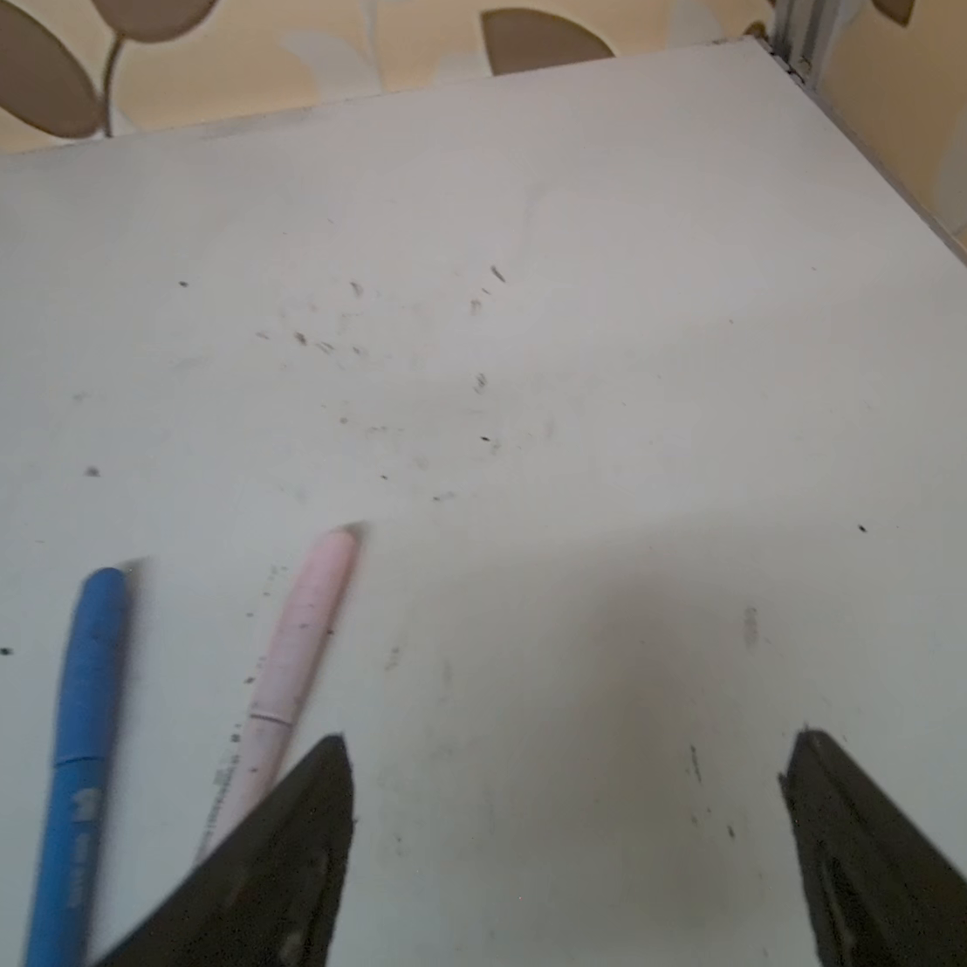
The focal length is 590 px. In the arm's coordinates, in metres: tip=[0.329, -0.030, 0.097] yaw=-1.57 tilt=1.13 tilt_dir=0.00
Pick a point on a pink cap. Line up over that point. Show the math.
Pink cap: at (304, 633)
Where the gripper would land: (572, 834)
Error right in the picture ≈ -0.089 m
Error up in the picture ≈ 0.053 m
Picture right, in the arm's axes = (cos(yaw), sin(yaw)) = (cos(-1.57), sin(-1.57)) = (0.001, -1.000)
Picture up, in the arm's axes = (-sin(yaw), cos(yaw)) = (1.000, 0.001)
Move = error right · picture right + error up · picture up = -0.089 · (0.001, -1.000) + 0.053 · (1.000, 0.001) = (0.053, 0.089) m
New position = tip + move = (0.329, -0.030) + (0.053, 0.089) = (0.382, 0.059) m
Distance to move = √(0.053² + 0.089²) = 0.104 m
Lined up already (within 0.02 m)? 0.104 ≥ 0.02, so no
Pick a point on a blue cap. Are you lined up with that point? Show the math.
Blue cap: at (92, 659)
Where the gripper would land: (572, 834)
Error right in the picture ≈ -0.151 m
Error up in the picture ≈ 0.044 m
Picture right, in the arm's axes = (cos(yaw), sin(yaw)) = (cos(-1.57), sin(-1.57)) = (0.001, -1.000)
Picture up, in the arm's axes = (-sin(yaw), cos(yaw)) = (1.000, 0.001)
Move = error right · picture right + error up · picture up = -0.151 · (0.001, -1.000) + 0.044 · (1.000, 0.001) = (0.044, 0.151) m
New position = tip + move = (0.329, -0.030) + (0.044, 0.151) = (0.373, 0.121) m
Distance to move = √(0.044² + 0.151²) = 0.157 m
Lined up (within 0.02 m)? 0.157 ≥ 0.02, so no
